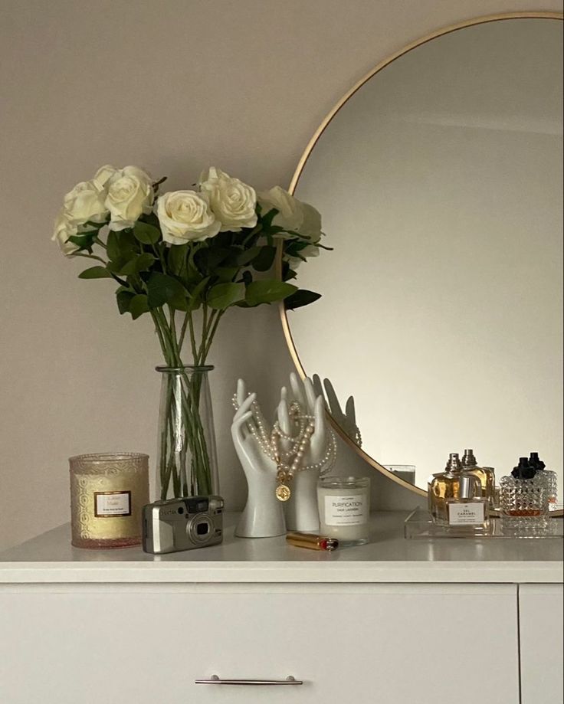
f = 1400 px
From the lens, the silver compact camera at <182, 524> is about 6.0 feet away.
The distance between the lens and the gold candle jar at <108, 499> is 6.1 feet.
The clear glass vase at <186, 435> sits 6.4 feet from the camera.
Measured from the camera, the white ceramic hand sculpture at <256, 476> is 6.2 feet away.
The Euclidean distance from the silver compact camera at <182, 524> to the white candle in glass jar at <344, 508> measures 0.7 feet.
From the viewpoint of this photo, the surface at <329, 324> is 6.9 feet away.
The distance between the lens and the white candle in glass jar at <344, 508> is 6.0 feet.
